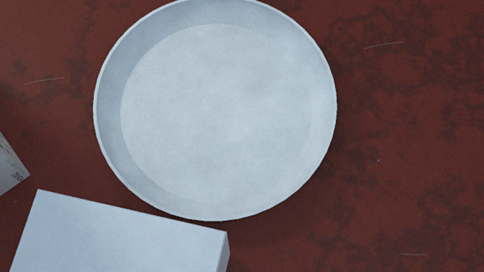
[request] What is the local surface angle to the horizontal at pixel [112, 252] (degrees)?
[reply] 0°
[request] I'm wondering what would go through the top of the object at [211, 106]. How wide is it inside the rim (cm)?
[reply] 16 cm
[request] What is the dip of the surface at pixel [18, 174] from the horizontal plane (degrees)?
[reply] 90°
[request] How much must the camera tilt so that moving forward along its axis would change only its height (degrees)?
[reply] 19°
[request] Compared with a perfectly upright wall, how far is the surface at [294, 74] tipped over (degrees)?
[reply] 90°
